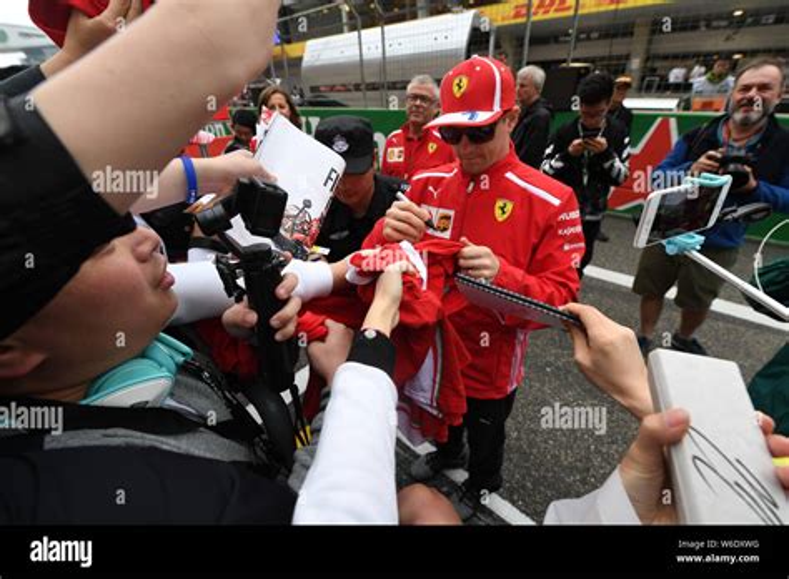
Now determine: the notebook at pixel x=511, y=303 or the headphones, which is farther from the camera? Answer in JSON. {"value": "notebook"}
How long is the white paper at pixel x=298, y=173, as best you can tell? In m, please. Round it. Answer in JSON. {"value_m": 0.23}
Let me know the depth of the white paper at pixel x=298, y=173. In m, please. Round it. Answer in JSON. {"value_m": 0.88}
